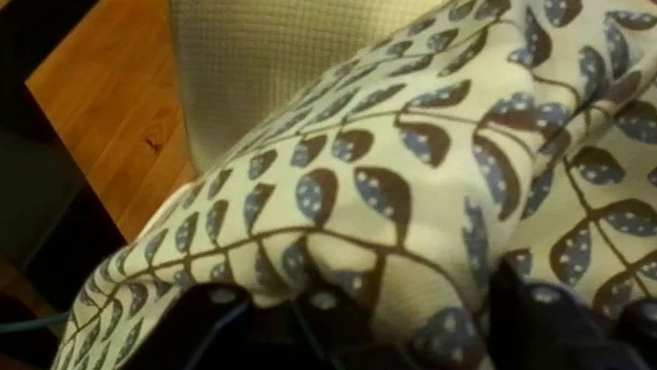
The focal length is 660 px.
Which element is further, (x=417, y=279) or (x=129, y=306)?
(x=129, y=306)

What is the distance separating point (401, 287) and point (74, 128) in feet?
4.351

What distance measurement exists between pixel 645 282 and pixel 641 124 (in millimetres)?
40

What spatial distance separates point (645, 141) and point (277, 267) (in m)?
0.100

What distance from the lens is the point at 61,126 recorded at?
1.341m

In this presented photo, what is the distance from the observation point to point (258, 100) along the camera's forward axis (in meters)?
0.561

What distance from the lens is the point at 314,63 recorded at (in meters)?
0.520

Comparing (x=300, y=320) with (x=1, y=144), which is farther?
(x=1, y=144)

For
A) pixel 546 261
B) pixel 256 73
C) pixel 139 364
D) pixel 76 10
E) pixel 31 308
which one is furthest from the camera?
pixel 31 308

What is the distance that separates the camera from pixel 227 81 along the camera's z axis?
571 millimetres

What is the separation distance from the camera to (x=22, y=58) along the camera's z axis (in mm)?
447

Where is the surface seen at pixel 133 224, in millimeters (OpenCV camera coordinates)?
(-343, 70, 1157)

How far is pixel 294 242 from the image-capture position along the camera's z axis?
133 millimetres

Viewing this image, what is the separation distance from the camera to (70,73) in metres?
1.445

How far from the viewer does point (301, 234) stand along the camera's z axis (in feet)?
0.438

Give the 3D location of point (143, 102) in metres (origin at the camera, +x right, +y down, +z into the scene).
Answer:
(-0.382, -0.169, 1.365)

